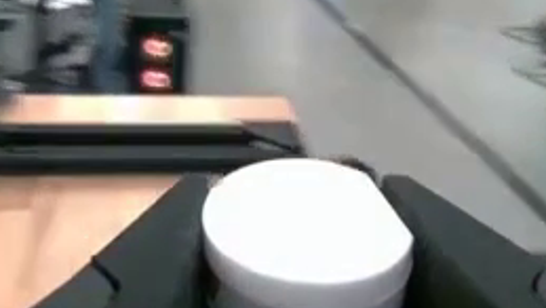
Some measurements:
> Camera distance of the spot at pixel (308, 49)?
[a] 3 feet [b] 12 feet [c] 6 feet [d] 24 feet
[b]
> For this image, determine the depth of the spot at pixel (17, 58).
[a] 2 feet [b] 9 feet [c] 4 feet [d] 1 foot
[b]
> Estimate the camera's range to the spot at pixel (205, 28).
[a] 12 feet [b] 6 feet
[a]
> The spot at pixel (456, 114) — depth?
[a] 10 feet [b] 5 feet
[a]
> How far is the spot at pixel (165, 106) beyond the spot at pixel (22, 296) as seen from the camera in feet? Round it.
1 foot
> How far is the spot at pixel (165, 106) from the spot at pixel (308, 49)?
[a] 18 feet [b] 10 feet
[b]
